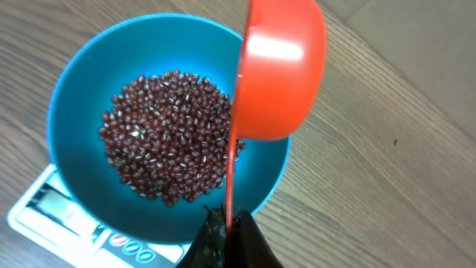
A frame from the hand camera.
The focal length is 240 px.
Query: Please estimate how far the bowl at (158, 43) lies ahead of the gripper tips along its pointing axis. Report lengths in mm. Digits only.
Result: 143
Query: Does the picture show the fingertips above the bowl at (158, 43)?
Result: no
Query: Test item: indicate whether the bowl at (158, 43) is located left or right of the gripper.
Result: left
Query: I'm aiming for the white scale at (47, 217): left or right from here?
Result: left
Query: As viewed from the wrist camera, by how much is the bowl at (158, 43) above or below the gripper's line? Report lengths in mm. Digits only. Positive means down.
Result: -55
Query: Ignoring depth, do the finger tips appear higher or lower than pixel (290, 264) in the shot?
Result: higher
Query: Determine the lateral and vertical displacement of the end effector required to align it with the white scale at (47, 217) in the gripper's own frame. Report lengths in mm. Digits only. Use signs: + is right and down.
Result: [-168, 85]
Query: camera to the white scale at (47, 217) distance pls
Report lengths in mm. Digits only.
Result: 212
